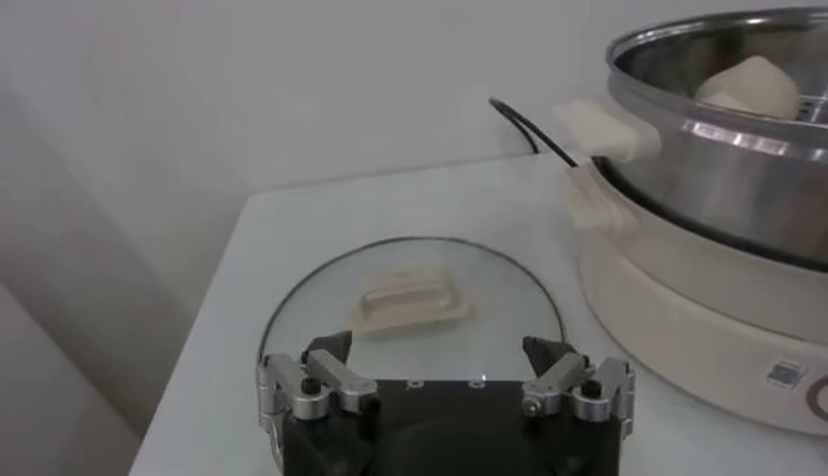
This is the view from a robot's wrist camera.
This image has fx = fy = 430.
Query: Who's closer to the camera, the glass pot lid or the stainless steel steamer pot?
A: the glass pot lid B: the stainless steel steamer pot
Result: B
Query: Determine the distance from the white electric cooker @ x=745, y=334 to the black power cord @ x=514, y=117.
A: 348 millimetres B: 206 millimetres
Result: A
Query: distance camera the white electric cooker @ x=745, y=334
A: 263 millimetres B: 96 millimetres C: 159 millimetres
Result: A
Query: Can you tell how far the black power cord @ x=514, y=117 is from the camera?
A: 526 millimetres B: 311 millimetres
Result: A
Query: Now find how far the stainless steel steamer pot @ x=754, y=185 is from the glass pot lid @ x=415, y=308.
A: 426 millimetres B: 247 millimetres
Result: B
